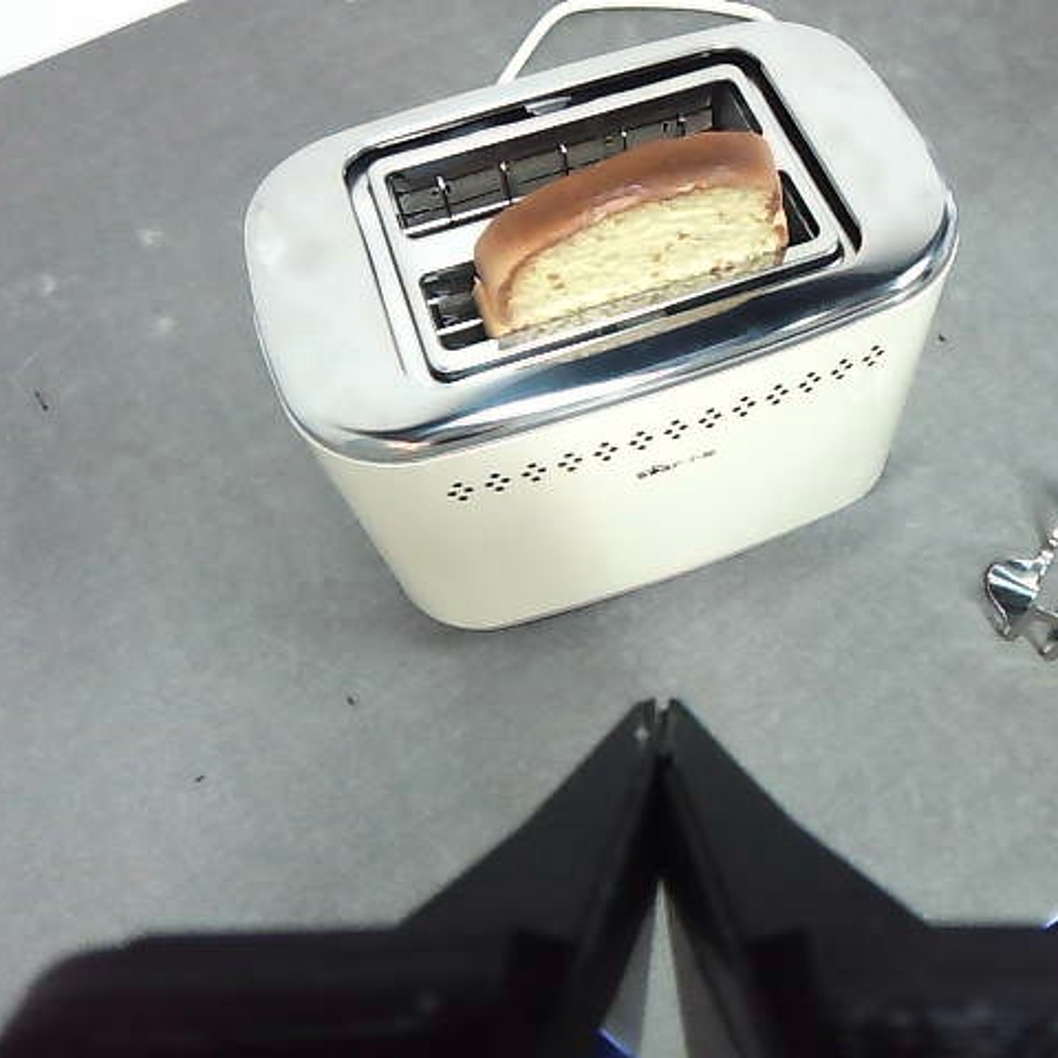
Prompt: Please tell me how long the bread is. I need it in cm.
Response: 9.8 cm

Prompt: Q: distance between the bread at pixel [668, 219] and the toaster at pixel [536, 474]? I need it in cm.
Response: 9.8 cm

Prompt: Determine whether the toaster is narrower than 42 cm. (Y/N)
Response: Y

